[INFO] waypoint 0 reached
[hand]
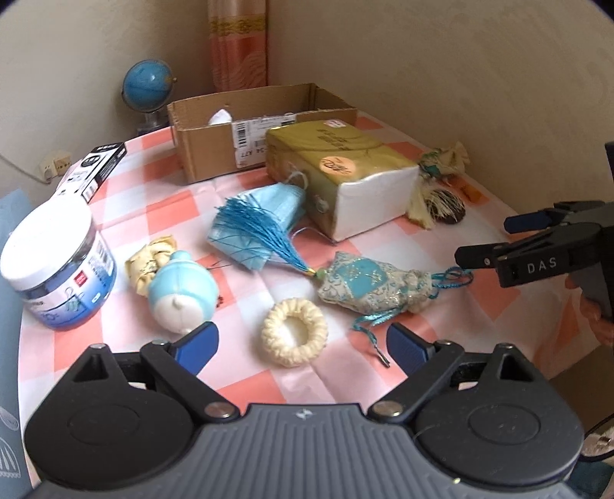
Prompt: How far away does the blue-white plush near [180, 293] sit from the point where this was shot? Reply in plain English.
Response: 0.153 m or so.

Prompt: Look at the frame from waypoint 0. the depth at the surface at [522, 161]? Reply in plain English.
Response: About 0.275 m.

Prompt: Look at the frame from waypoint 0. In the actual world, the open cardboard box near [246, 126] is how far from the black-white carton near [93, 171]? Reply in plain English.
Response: About 0.235 m, straight-line.

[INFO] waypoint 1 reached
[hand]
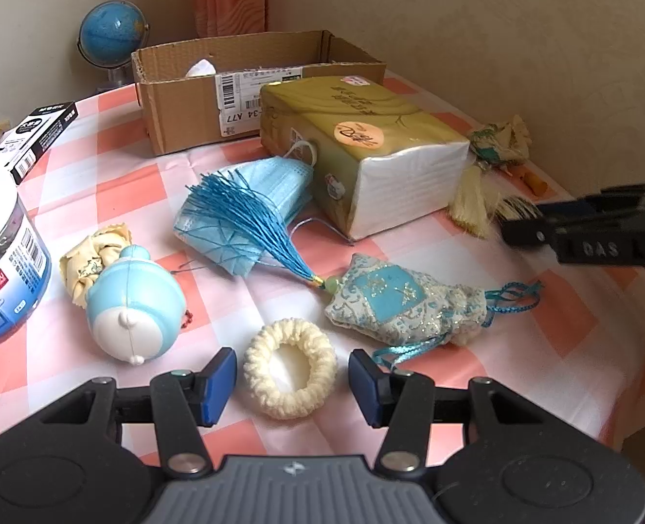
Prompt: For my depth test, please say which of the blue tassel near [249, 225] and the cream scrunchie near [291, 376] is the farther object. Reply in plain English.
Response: The blue tassel is further away.

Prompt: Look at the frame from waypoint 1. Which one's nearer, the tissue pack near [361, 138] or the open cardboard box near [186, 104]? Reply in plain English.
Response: The tissue pack is in front.

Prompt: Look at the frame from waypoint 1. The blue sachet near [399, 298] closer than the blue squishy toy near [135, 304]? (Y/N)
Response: N.

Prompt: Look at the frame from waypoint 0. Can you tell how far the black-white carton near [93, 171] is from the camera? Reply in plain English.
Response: The black-white carton near [93, 171] sits about 0.307 m away.

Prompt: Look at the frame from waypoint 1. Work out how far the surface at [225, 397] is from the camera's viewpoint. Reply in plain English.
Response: It's about 0.121 m away.

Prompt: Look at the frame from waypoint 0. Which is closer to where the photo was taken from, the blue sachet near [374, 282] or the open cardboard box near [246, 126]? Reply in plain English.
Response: Pretty sure it's the blue sachet.

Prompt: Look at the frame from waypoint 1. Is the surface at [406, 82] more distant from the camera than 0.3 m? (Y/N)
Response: Y.

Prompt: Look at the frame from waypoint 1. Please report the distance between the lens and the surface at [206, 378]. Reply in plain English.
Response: Close to 0.104 m.

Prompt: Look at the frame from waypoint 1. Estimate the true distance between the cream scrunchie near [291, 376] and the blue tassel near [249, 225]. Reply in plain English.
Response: My estimate is 0.081 m.

